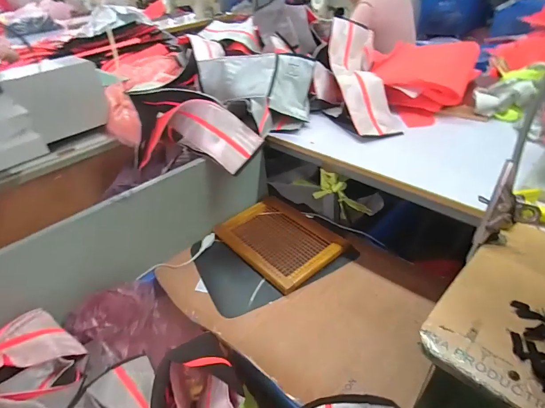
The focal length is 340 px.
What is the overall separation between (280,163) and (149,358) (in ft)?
3.460

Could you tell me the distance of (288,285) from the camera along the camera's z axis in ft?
2.786

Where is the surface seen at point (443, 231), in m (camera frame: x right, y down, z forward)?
(0.494, 0.080, 0.991)

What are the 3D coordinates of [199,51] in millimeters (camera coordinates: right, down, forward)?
(-267, -562, 1265)

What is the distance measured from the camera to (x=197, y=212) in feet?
3.191

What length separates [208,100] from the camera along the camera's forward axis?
95.7cm

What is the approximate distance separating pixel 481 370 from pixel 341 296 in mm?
388

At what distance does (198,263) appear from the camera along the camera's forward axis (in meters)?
0.956

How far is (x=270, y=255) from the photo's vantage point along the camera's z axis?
0.935m

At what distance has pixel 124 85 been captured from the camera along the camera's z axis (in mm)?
1253

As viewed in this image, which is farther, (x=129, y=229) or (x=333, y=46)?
(x=333, y=46)

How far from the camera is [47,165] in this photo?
1.026 m

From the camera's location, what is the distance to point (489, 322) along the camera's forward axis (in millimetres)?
466

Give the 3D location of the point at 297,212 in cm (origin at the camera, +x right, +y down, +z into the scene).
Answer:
(7.5, 2.5, 105.0)

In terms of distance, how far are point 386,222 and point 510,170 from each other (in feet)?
2.088

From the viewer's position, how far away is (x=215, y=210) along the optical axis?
101.2 cm

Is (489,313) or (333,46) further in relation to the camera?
(333,46)

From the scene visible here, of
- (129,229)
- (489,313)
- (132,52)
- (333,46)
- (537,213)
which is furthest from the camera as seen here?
(132,52)

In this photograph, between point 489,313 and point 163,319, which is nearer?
point 489,313

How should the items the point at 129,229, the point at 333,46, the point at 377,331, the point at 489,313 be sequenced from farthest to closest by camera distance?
the point at 333,46 > the point at 129,229 > the point at 377,331 > the point at 489,313

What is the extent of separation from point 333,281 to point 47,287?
0.644m

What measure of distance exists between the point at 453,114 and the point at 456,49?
0.323 metres

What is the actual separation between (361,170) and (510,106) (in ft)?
1.552
